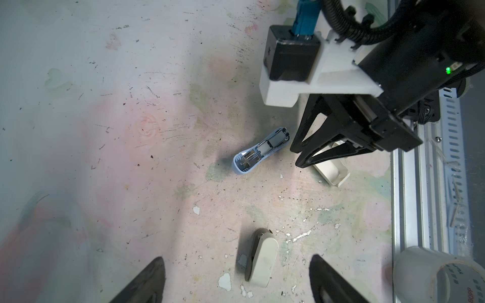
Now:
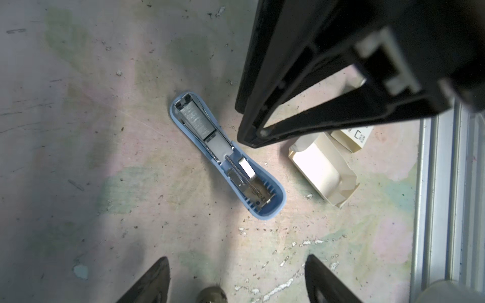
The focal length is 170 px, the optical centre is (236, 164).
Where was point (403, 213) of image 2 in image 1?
[383, 197]
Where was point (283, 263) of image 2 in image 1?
[305, 220]
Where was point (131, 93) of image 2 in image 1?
[225, 122]
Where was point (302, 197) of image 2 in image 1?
[315, 182]
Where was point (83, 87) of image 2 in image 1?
[203, 118]
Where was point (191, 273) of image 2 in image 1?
[252, 219]
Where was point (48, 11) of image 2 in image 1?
[191, 85]
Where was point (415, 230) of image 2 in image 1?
[393, 210]
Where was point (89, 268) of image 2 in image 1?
[200, 209]
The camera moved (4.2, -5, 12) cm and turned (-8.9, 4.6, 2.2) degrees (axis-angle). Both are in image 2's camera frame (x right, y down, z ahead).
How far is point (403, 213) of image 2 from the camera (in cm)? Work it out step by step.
Match in image 1: (383, 197)
Lens distortion: small
Without the rotation = (383, 197) rotated by (8.9, -4.6, -2.2) degrees = (359, 164)
Parallax in y = 164 - 213 = -49 px
Pixels from centre = 164 - 164 = 0 px
Depth = (focal length * move down - pixels from centre * move ahead) / parallax = (170 * (-5) - 0 * 12) / (-49) = (-850 - 0) / (-49) = -850 / (-49) = 17.3 cm
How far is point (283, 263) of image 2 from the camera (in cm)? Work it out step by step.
Match in image 1: (305, 220)
Lens distortion: small, but non-square pixels can throw off triangulation
Depth ~ 15.4 cm
